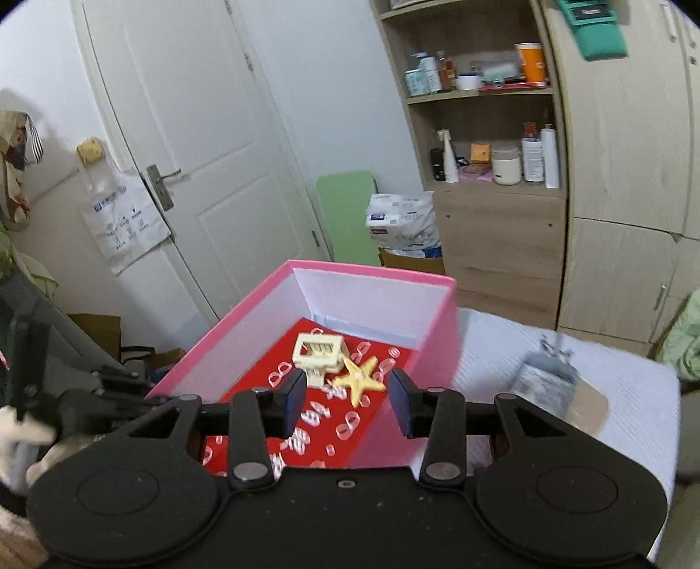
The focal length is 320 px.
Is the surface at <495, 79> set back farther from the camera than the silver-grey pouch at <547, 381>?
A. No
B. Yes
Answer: B
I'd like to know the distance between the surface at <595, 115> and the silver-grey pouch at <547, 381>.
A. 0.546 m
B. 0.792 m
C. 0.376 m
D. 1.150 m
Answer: B
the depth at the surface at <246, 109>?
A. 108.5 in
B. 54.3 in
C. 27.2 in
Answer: B
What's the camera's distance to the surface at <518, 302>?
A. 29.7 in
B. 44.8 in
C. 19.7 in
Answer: B
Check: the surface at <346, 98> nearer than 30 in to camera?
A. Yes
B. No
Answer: B
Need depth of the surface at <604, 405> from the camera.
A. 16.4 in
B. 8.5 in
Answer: B
